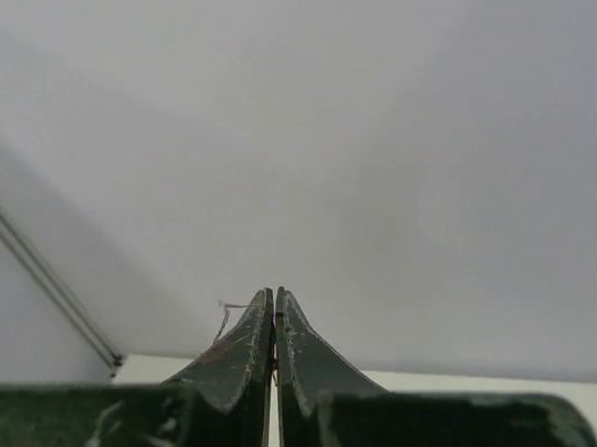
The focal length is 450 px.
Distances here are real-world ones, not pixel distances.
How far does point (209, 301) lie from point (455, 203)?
47.9 centimetres

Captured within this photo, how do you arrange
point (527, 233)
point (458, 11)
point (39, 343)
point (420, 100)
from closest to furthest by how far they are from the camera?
point (458, 11) < point (420, 100) < point (527, 233) < point (39, 343)

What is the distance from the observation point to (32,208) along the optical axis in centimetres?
79.5

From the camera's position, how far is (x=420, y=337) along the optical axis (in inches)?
28.80

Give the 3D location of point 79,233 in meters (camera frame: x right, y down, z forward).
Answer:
(-0.402, 0.019, 0.802)

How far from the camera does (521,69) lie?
45.7cm

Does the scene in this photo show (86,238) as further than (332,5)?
Yes

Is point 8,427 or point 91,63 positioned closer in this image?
point 8,427

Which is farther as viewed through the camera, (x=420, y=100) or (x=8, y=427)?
(x=420, y=100)

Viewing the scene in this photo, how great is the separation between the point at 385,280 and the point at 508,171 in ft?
0.79

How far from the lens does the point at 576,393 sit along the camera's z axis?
2.191 ft

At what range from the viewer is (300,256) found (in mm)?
693

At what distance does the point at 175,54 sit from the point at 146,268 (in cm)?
41.6

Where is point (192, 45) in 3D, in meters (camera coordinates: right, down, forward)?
(-0.128, -0.212, 0.533)

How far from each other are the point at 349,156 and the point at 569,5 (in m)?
0.26

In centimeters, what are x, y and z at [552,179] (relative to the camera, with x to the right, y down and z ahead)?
(29.1, -5.1, 51.5)

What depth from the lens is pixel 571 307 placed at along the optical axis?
24.24 inches

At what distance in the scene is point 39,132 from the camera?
2.225 ft

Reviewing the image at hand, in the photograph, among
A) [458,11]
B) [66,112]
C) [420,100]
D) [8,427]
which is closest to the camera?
[8,427]

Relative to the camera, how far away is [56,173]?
28.45 inches

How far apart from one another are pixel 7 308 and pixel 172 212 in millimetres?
420

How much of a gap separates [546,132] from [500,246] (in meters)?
0.16

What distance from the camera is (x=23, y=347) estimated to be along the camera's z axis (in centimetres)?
84.8
